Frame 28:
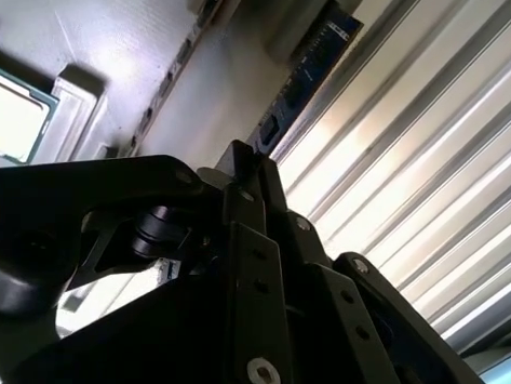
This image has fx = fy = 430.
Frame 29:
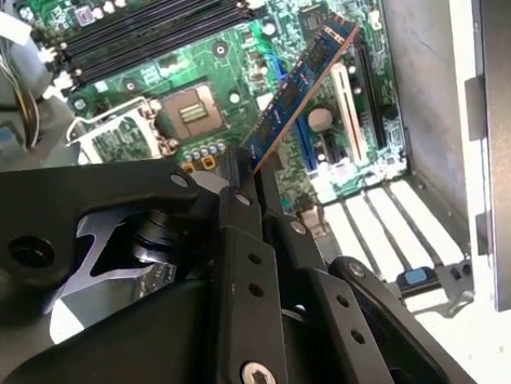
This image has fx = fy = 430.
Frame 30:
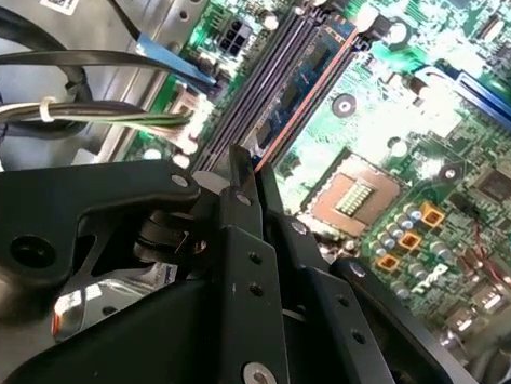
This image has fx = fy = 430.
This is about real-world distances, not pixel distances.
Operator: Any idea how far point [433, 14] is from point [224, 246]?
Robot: The straight-line distance between point [433, 14] and point [224, 246] is 6.3 in.
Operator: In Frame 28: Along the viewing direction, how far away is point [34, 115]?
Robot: The distance from the camera to point [34, 115] is 6.6 in.
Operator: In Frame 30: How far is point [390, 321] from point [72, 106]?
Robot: The distance of point [390, 321] from point [72, 106] is about 4.6 in.
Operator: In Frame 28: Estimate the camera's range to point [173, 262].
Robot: In camera coordinates, point [173, 262] has a depth of 4.3 in.
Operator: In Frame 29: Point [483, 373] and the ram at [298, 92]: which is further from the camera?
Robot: Between point [483, 373] and the ram at [298, 92], the object deeper in the scene is point [483, 373].
